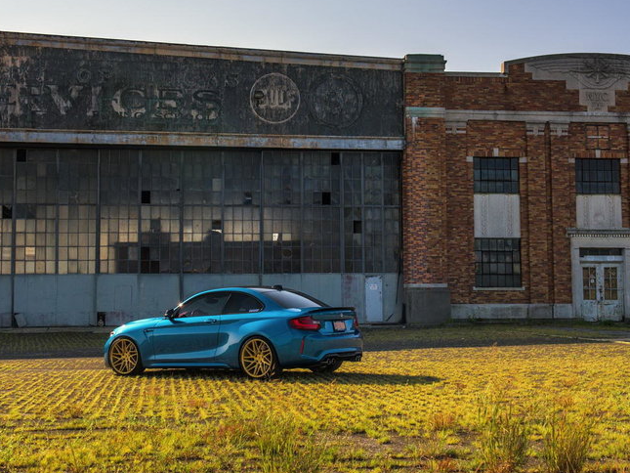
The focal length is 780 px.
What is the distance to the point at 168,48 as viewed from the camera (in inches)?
1061

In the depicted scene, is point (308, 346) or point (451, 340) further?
point (451, 340)

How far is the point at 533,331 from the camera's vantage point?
24218 millimetres

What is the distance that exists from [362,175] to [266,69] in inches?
203

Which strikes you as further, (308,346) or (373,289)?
(373,289)

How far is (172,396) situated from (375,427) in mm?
3255

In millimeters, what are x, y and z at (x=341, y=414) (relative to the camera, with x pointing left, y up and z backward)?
(-272, -1838, -8099)

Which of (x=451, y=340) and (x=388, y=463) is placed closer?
(x=388, y=463)

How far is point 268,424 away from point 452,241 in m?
23.7

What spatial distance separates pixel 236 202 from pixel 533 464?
2235 centimetres

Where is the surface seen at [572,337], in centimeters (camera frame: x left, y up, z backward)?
(-689, -270, -2103)

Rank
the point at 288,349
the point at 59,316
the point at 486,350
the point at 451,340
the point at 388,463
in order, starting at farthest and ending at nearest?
1. the point at 59,316
2. the point at 451,340
3. the point at 486,350
4. the point at 288,349
5. the point at 388,463

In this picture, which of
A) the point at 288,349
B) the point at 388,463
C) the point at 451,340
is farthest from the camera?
the point at 451,340

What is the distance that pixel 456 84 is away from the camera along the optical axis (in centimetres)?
2942

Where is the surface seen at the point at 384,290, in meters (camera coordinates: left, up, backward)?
(-2.53, -1.98, -28.64)

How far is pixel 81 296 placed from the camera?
26.7 metres

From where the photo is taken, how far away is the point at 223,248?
2760 centimetres

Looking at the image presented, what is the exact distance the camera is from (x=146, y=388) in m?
10.5

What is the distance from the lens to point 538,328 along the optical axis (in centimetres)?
2583

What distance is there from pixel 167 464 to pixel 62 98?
894 inches

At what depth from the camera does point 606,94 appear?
3023cm

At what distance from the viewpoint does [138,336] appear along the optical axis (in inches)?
489

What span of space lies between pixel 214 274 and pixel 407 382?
56.2 ft
